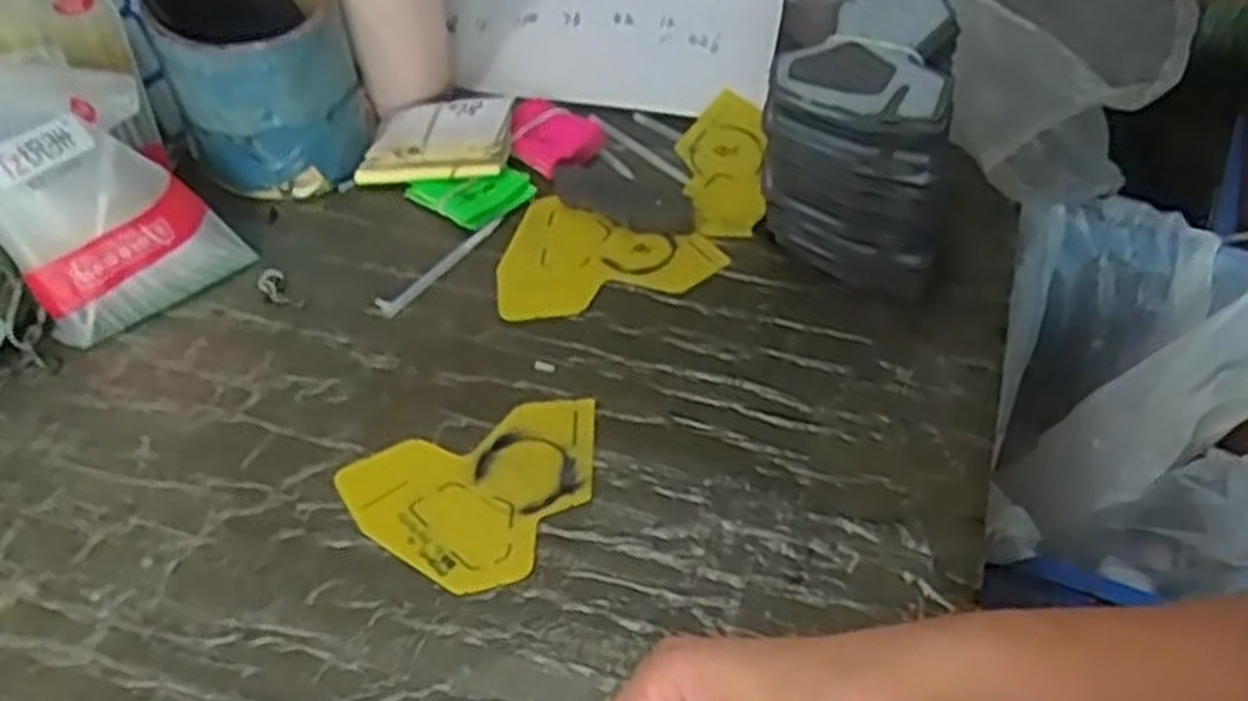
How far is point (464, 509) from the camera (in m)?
0.51
